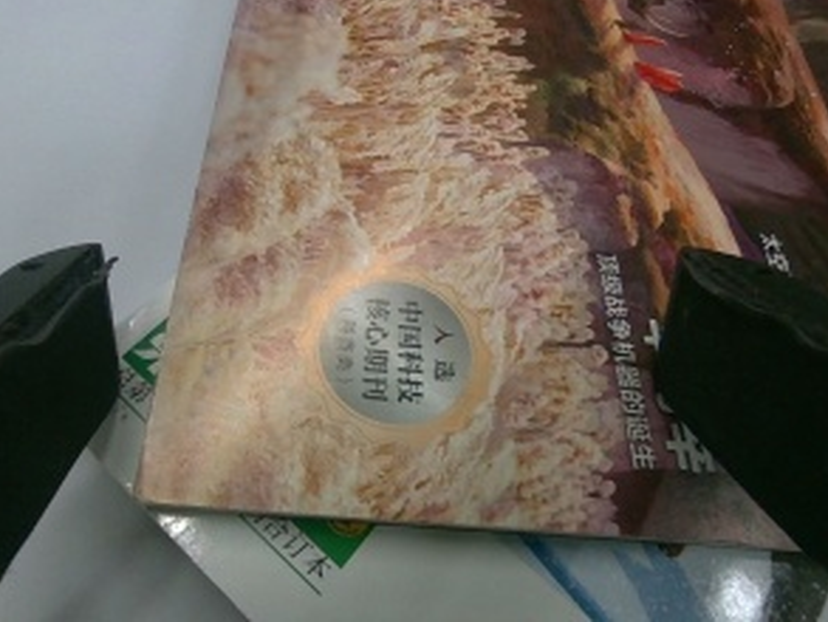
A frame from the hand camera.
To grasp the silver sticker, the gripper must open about 2.4cm.
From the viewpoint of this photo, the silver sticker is 9.8cm away.
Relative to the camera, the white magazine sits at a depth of 8.9cm.
